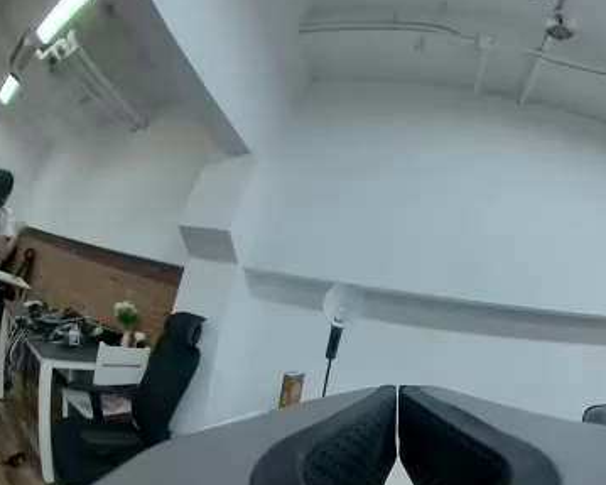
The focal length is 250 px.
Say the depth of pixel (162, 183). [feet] 7.3
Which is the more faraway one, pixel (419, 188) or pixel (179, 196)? pixel (179, 196)
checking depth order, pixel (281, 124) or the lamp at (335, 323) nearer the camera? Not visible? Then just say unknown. lamp at (335, 323)
